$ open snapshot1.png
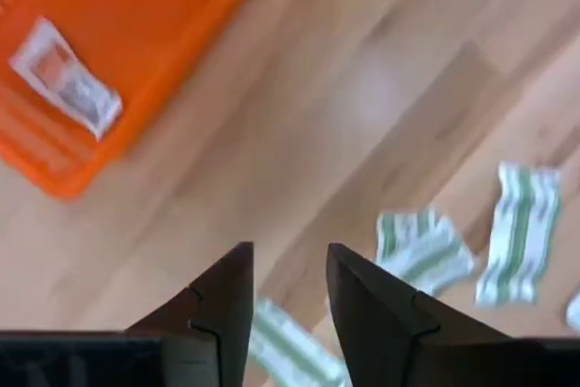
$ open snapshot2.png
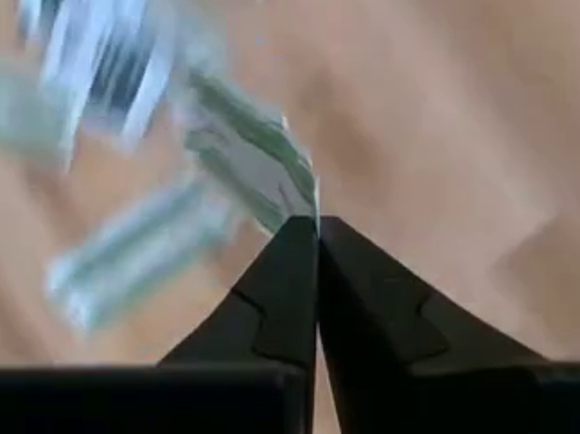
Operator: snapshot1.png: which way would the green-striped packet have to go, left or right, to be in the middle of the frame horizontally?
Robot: left
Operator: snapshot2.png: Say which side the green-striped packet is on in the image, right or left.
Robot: left
